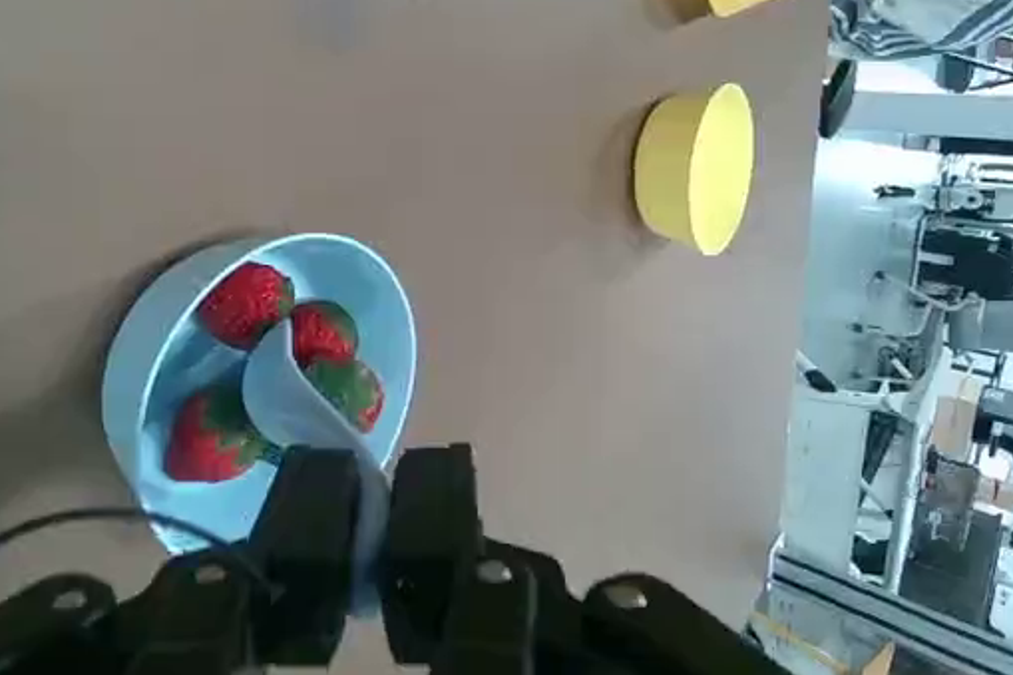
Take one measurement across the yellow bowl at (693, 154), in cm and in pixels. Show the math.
Physical size ≈ 10.1 cm
Edge pixels: (693, 92), (693, 245)
Size in pixels = 245 - 92 = 153 px
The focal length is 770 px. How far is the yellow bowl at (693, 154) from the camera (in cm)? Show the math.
Distance from the camera = focal length * physical size / size in pixels = 770 * 10.1 / 153 = 50.8 cm
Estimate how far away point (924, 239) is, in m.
6.070
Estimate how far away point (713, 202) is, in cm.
57.2
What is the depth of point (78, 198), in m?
0.243
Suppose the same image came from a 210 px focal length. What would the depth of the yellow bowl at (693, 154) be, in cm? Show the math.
Distance from the camera = focal length * physical size / size in pixels = 210 * 10.1 / 153 = 13.9 cm
